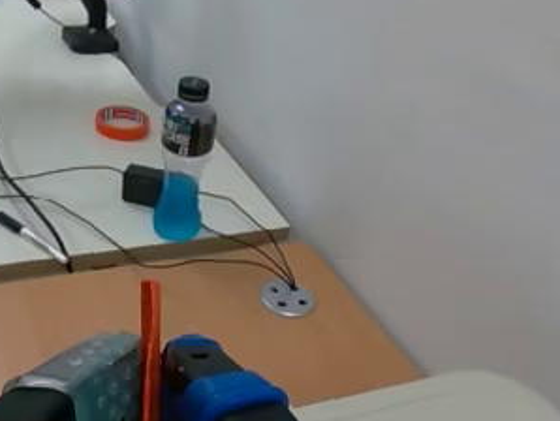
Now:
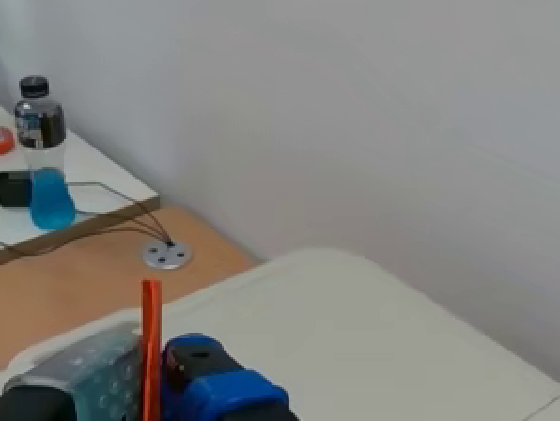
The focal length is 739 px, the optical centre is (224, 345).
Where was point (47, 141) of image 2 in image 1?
[193, 150]
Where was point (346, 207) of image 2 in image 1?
[511, 311]
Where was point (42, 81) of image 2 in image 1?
[203, 85]
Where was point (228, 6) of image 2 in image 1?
[432, 55]
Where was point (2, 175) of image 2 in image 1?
[132, 168]
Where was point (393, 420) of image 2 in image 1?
out of view
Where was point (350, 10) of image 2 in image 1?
out of view
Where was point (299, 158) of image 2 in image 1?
[469, 242]
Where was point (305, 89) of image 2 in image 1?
[500, 171]
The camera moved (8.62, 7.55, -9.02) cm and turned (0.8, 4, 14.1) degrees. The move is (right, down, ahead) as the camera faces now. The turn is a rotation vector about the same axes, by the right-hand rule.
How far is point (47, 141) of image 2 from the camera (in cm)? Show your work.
Same point in image 1: (193, 150)
Lens distortion: small
With the camera's turn undone = (193, 150) rotated by (-0.8, -4, -14.1) degrees = (96, 179)
Disparity in x = 96 - 47 = 49 px
Pixels from centre = 96 - 224 = -128 px
Depth = (focal length × move right - pixels from centre × move ahead) / disparity = (739 × 8.62 - (-128) × (-9.02)) / 49 = (6370.18 - 1154.56) / 49 = 5215.62 / 49 = 106.4 cm
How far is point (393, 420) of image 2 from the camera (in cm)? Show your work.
Same point in image 1: out of view, so can't triangulate
Depth ≈ 54.2 cm
